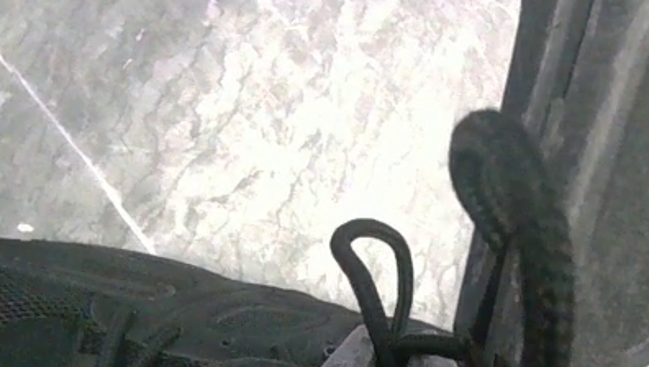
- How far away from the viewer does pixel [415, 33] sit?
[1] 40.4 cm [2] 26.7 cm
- 1
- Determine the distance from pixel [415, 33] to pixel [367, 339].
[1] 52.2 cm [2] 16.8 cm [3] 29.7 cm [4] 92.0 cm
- 3
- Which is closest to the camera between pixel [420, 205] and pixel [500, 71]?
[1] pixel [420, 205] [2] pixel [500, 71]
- 1
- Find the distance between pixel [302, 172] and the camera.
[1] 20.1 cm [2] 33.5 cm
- 2
